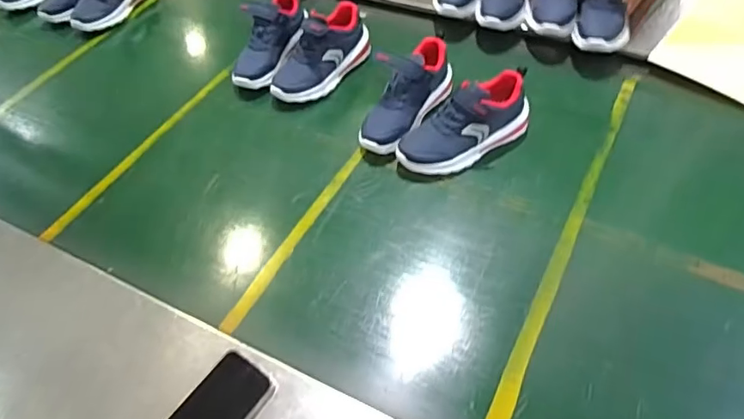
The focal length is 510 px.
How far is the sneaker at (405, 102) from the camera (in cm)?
85.3
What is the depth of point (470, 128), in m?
0.769
